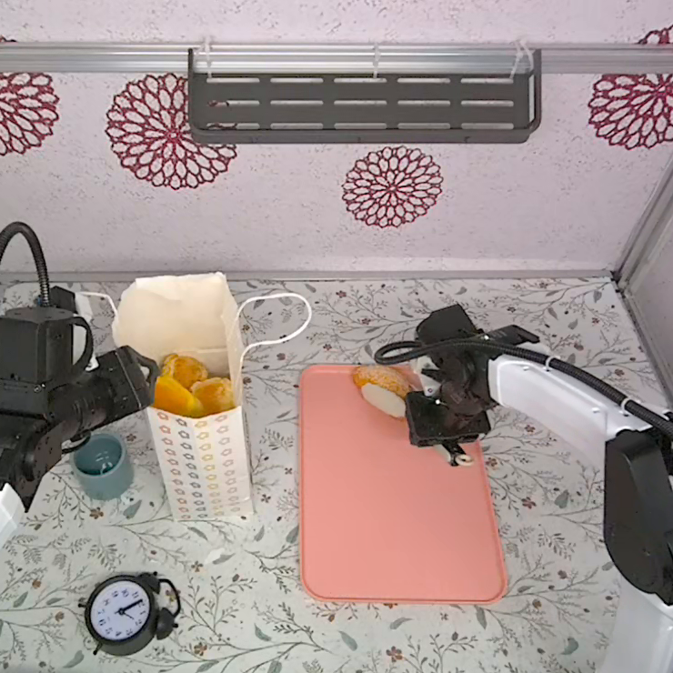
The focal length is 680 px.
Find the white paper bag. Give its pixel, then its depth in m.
(160, 316), 0.904 m
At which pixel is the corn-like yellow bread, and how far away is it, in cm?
(185, 369), 96.0 cm
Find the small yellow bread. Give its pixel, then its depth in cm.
(215, 395), 88.7 cm
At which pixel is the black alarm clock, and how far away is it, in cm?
(125, 615), 82.8 cm
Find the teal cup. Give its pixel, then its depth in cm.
(105, 472), 90.6 cm
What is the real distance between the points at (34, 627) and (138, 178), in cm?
69.1
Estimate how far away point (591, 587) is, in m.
0.880
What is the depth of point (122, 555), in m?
0.907
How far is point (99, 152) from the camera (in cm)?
108.1
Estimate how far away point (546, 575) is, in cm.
89.3
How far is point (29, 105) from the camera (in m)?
1.021
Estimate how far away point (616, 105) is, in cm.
103.3
